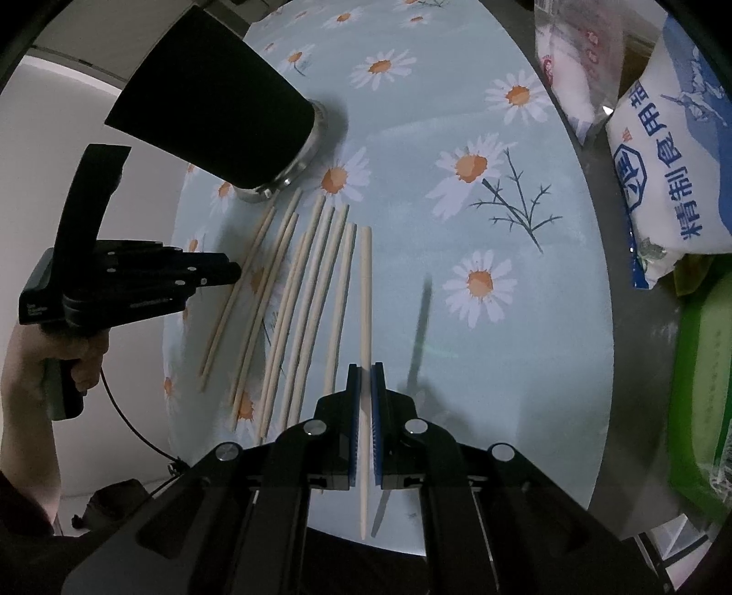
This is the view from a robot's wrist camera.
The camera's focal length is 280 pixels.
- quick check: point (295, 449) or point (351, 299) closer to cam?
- point (295, 449)
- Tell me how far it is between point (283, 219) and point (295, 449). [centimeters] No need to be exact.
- 19 cm
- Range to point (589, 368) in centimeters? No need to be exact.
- 11 cm
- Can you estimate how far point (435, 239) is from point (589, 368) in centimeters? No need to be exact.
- 12 cm
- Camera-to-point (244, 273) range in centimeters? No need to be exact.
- 23 cm
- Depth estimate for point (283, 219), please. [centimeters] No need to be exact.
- 22 cm
